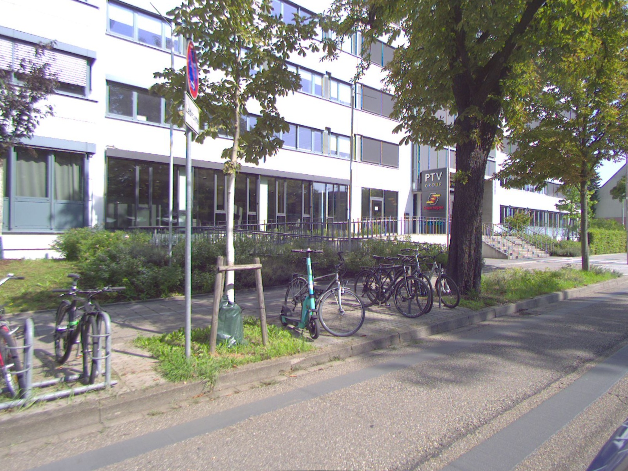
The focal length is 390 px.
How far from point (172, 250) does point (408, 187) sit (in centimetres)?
1969

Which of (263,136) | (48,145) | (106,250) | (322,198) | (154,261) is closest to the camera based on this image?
(263,136)

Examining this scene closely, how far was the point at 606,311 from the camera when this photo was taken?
304 inches

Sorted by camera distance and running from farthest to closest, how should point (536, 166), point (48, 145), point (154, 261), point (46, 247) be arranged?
point (536, 166), point (48, 145), point (46, 247), point (154, 261)

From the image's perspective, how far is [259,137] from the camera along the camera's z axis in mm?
6085

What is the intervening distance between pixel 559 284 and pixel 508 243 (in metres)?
14.9

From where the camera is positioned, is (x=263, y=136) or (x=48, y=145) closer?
(x=263, y=136)

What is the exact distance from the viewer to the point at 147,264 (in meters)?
9.22

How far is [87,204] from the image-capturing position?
13.3 metres

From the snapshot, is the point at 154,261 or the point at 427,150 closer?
the point at 154,261

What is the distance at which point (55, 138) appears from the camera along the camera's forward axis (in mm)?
12527

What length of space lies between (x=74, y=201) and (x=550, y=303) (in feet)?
46.8

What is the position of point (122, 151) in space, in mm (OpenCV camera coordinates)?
(-7426, -3131, 15225)

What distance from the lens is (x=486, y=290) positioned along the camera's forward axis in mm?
9425

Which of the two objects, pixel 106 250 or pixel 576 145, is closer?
pixel 106 250

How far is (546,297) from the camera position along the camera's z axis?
930 cm

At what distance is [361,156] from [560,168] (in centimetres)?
1127

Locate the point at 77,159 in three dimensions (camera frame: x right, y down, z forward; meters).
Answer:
(-7.95, -2.48, 13.26)

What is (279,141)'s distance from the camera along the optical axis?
574 centimetres

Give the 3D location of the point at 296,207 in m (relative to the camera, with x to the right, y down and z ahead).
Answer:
(-1.28, -1.97, 27.98)

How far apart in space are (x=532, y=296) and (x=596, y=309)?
1.34 metres

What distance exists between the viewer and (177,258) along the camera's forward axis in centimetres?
1004

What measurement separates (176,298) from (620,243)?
3546 centimetres
